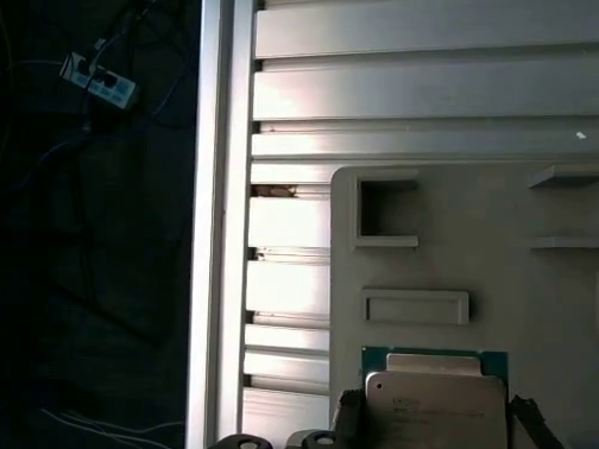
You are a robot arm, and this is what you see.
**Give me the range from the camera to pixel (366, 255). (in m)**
0.256 m

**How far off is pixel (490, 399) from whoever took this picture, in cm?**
15.1 cm

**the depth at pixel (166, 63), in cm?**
113.7 cm

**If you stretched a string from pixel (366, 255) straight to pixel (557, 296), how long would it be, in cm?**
9.5 cm

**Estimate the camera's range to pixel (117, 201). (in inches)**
45.7 in

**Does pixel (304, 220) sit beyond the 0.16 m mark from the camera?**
yes

